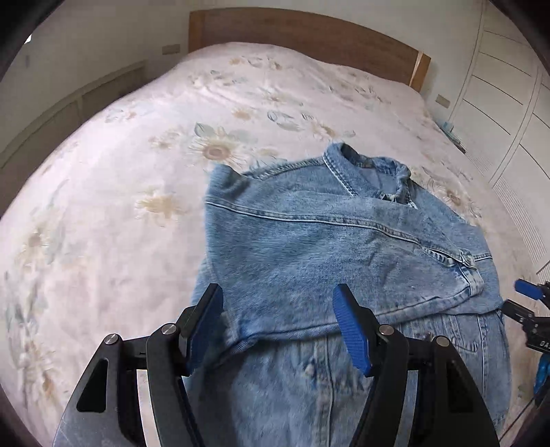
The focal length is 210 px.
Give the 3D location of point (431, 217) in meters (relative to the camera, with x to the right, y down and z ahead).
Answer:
(0.294, -0.027, 0.324)

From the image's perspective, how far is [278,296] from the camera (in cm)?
19.4

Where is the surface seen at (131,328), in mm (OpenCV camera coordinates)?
(-148, 99, 158)

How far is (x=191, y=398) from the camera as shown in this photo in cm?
12.5

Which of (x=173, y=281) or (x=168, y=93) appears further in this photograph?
(x=168, y=93)

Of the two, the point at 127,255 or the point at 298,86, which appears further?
the point at 298,86

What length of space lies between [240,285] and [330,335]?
100mm

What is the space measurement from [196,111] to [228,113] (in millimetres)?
95

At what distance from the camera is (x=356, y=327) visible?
0.253 feet

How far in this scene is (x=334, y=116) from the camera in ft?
1.807

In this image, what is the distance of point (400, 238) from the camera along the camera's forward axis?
0.260 meters

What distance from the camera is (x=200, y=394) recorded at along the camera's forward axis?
129mm

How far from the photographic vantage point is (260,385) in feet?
0.469

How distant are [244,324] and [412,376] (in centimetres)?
19.0

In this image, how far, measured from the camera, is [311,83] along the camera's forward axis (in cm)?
76.7

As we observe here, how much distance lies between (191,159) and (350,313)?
1.133ft

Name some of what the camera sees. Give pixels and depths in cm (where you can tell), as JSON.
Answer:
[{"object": "light blue denim jacket", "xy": [327, 248], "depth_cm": 23.8}, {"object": "wooden headboard", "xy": [309, 38]}, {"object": "pale floral cover", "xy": [138, 172], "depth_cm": 29.4}, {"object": "low ledge", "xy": [69, 110]}]

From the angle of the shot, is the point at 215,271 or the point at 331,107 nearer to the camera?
the point at 215,271
